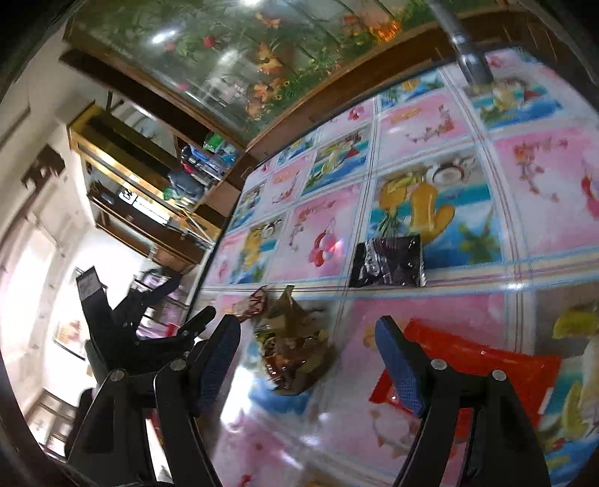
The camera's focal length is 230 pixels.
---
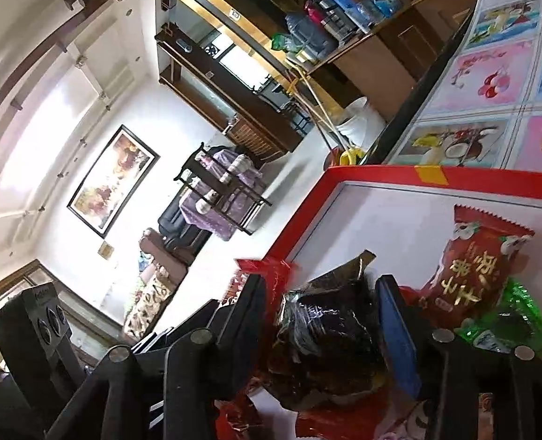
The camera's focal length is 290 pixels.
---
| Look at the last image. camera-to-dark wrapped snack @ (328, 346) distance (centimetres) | 10.8 |
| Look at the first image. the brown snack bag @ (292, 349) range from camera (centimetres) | 18.1 |
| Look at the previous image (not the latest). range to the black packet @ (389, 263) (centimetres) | 16.7 |
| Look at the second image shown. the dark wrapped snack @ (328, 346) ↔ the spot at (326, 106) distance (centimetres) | 210.5 |
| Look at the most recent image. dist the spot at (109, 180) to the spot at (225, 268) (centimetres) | 310.0 |
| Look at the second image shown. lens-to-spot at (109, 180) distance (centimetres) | 456.1 |
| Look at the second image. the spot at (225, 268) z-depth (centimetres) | 302.8 |
